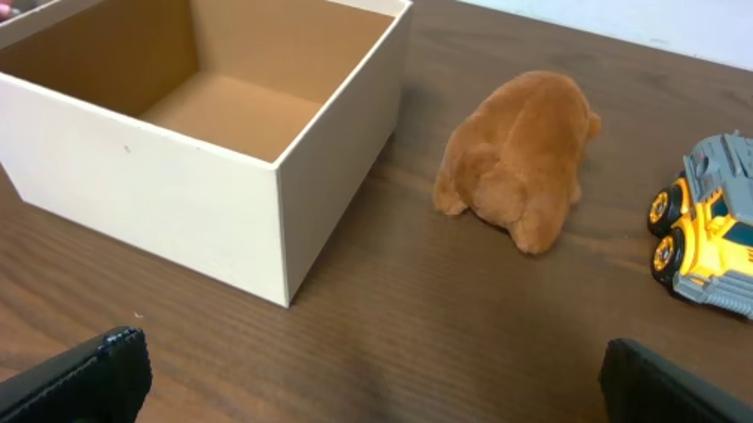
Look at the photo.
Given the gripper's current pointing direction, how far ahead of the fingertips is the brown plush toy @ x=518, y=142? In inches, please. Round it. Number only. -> 7
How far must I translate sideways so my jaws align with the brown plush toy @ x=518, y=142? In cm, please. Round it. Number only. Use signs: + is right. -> 8
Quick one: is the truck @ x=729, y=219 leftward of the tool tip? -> No
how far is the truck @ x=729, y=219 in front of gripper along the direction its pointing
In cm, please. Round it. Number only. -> 16
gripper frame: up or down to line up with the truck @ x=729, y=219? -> down
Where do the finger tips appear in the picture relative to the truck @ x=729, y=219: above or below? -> Below
